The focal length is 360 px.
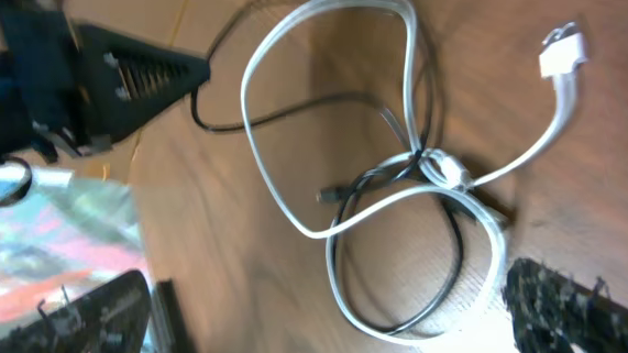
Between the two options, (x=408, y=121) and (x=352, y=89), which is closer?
(x=408, y=121)

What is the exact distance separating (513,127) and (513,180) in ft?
0.10

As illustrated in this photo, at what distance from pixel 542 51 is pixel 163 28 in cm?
65.8

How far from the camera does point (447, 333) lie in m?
0.21

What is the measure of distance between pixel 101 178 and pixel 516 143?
0.83 m

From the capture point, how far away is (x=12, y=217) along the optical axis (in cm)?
75.5

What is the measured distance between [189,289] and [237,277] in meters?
0.13

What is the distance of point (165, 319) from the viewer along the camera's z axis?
0.48 metres

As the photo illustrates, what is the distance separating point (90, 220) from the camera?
32.80 inches

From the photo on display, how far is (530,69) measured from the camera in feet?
0.63

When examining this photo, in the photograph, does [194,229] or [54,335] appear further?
[194,229]

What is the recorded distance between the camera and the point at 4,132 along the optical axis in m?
0.18

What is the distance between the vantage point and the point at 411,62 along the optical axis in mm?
251

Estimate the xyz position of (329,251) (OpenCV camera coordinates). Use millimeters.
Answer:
(13, 61, 290)

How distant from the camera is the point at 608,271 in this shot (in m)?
0.16

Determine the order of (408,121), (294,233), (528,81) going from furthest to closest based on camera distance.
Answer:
1. (294,233)
2. (408,121)
3. (528,81)

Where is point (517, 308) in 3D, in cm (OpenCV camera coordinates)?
(5.1, 3.3, 8.9)

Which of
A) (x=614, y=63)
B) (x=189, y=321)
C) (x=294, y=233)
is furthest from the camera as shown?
(x=189, y=321)

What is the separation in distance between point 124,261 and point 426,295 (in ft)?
3.07

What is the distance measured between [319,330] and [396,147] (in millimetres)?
158

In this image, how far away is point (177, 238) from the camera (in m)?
0.54

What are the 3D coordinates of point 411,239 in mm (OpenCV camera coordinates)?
(64, 41, 234)
